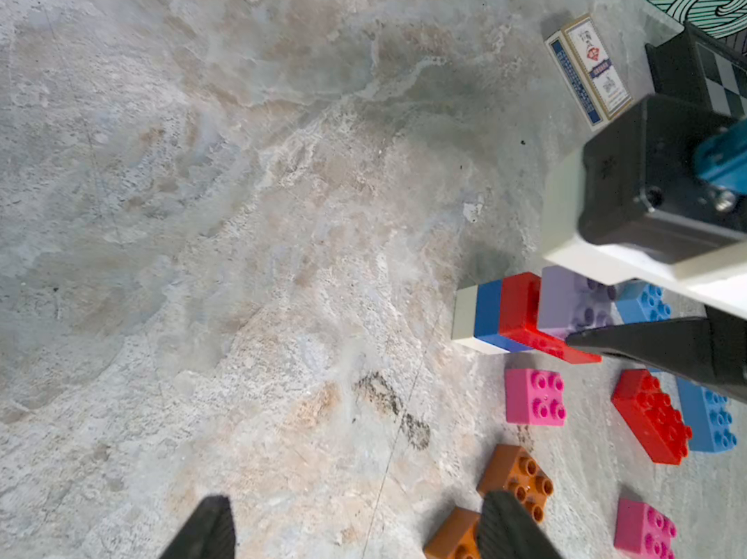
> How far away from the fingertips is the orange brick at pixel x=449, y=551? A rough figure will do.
18 centimeters.
